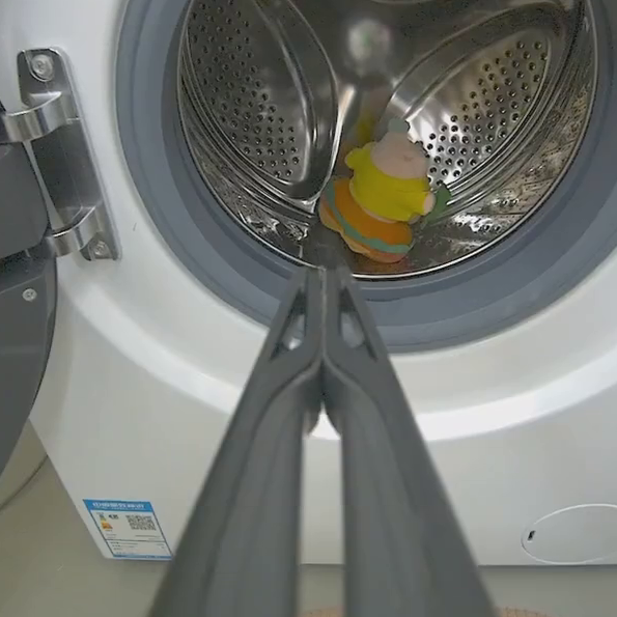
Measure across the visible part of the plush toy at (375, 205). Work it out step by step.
Real size ≈ 15.4 cm
Edge pixels: (346, 243), (421, 147)
Size in pixels = √((421 − 346)² + (243 − 147)²) = 122 px
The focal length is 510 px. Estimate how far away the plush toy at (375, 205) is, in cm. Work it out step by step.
Distance = focal length × real size / size in pixels = 510 × 15.4 / 122 = 64.4 cm
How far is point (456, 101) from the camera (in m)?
0.68
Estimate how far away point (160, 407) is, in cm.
41.3
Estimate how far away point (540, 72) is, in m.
0.64
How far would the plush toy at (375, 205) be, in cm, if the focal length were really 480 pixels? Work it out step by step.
Distance = focal length × real size / size in pixels = 480 × 15.4 / 122 = 60.6 cm
